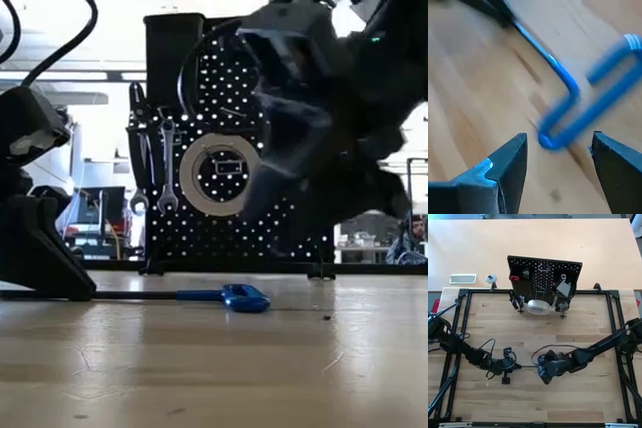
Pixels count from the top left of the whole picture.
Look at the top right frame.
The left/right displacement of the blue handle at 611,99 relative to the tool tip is 4 centimeters right.
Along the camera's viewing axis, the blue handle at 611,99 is 14 centimeters out.
